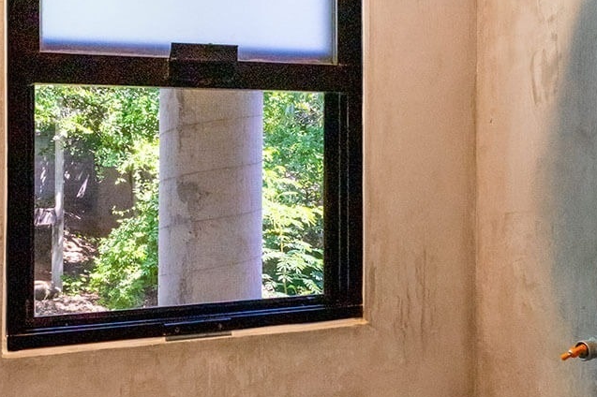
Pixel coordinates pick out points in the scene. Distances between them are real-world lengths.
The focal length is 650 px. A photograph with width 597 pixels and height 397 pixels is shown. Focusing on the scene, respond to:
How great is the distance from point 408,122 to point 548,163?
0.39 meters

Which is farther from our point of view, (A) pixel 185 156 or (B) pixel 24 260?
(A) pixel 185 156

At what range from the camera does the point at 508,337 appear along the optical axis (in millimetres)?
1802

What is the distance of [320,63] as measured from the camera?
1.83 meters

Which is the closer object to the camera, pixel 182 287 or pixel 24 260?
pixel 24 260

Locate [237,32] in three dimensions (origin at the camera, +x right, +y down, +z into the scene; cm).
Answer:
(-16, -43, 176)

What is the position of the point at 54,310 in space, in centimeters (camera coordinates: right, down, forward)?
(-60, 28, 159)

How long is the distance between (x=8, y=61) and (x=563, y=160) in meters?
1.35

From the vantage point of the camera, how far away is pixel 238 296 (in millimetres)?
1813

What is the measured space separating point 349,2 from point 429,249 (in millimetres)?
725

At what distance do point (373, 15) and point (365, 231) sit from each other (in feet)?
1.94

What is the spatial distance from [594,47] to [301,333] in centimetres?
100

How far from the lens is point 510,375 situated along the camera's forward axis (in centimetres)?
179

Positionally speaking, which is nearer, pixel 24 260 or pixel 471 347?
pixel 24 260

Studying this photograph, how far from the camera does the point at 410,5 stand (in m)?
1.88

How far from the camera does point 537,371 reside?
1.69 meters

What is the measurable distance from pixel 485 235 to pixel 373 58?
0.60m

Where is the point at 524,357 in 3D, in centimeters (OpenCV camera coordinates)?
(61, 43, 174)

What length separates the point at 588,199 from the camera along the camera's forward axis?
61.2 inches

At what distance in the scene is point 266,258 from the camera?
6.22 feet

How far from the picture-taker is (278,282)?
190 cm
